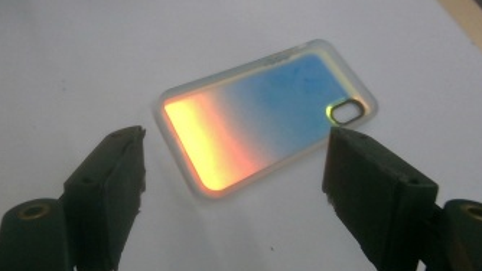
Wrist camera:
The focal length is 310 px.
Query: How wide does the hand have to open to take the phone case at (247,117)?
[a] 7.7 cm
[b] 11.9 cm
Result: [a] 7.7 cm
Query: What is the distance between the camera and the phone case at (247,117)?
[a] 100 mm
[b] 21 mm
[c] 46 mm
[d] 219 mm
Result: [d] 219 mm
